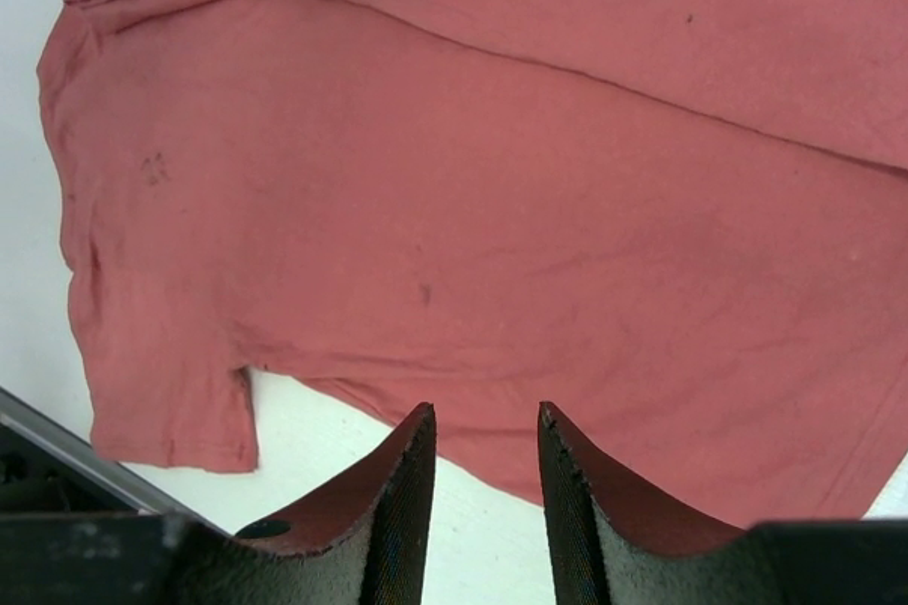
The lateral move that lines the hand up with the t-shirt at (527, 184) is 2.0 cm to the right.
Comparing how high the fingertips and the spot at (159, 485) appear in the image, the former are higher.
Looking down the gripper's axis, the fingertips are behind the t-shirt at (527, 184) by 19.8 cm.
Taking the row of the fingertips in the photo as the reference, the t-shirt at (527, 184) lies above it.
